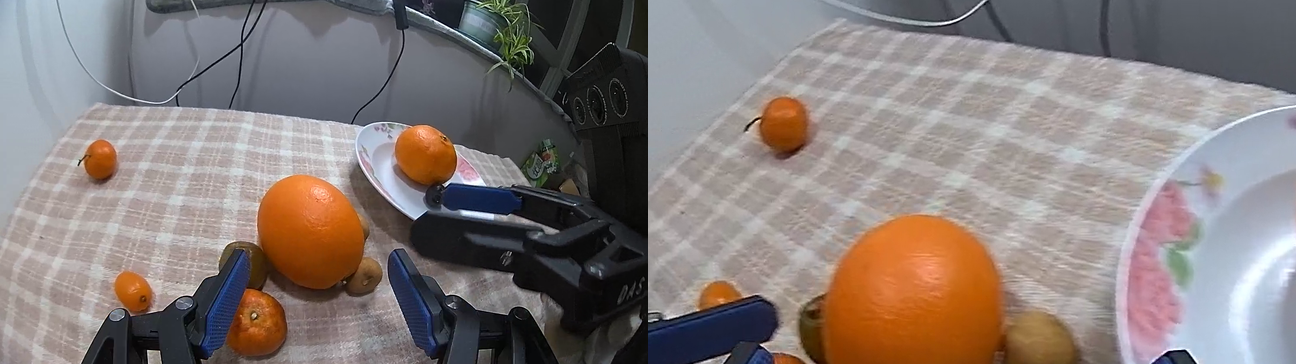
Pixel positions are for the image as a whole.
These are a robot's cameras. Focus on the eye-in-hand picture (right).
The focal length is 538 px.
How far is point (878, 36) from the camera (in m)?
0.42
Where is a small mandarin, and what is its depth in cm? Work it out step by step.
Location: (783, 123)
Opposite edges: (764, 145), (804, 105)
Apparent span = √((804 - 764)² + (145 - 105)²) = 57 px
Real span ≈ 3.8 cm
Distance from the camera = focal length · real span / apparent span = 538 · 3.8 / 57 = 35.9 cm
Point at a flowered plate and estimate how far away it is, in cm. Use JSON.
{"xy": [1231, 269], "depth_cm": 18.4}
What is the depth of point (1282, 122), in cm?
19.5
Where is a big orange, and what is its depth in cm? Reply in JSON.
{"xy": [912, 320], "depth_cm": 16.3}
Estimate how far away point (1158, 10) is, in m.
0.43
